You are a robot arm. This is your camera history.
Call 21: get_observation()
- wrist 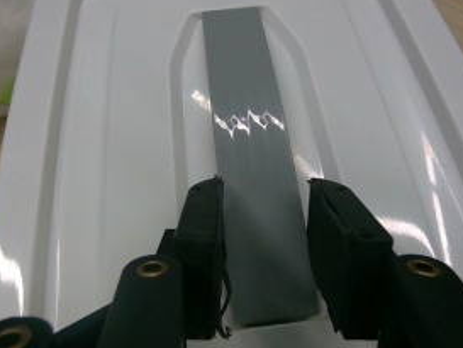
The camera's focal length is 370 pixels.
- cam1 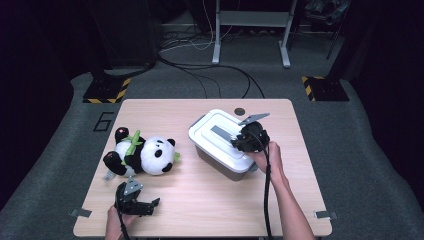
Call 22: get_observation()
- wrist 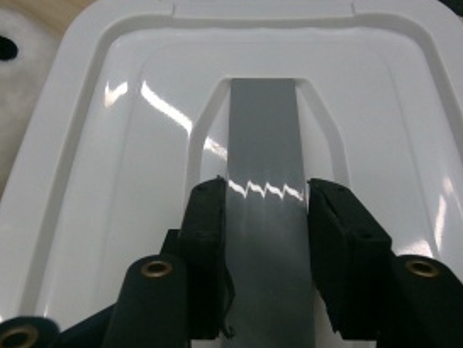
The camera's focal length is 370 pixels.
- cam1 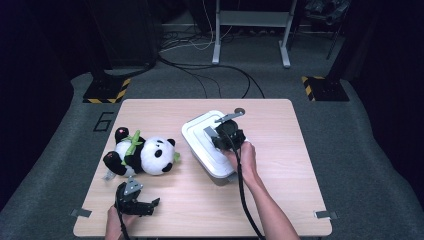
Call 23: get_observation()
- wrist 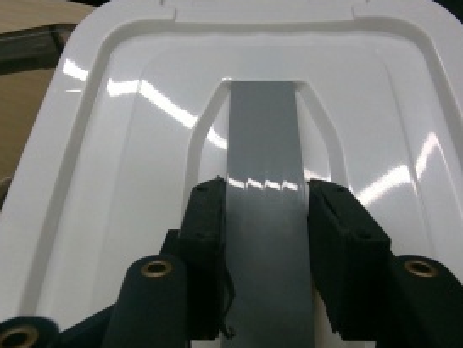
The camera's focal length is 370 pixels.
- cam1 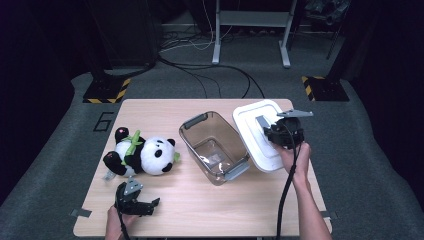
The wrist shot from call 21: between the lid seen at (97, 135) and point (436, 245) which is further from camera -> The lid seen at (97, 135).
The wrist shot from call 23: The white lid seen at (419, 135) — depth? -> 7.0 inches.
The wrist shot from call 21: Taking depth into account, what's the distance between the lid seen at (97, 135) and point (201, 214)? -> 4.6 inches.
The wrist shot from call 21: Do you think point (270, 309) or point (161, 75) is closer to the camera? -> Point (270, 309).
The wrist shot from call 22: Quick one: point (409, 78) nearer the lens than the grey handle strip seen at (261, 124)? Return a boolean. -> False
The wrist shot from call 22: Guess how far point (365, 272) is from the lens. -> 3.0 inches.
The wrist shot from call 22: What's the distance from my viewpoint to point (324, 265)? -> 3.5 inches.
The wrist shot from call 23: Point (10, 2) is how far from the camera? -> 21.2 inches.
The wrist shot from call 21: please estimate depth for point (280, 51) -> 7.8 inches.
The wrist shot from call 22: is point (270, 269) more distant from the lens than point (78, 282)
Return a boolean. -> False
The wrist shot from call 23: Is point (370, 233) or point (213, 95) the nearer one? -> Point (370, 233).
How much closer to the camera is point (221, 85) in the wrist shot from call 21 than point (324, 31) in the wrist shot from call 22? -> 1.3 inches.
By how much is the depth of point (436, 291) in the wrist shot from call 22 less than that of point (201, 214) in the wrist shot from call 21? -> 0.9 inches.
